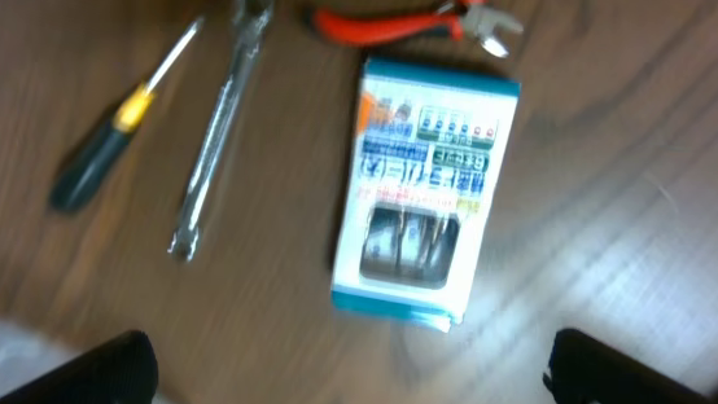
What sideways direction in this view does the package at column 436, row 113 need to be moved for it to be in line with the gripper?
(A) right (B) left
B
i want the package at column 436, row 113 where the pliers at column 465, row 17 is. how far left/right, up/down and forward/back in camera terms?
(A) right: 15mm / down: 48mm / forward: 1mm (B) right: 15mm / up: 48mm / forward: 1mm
B
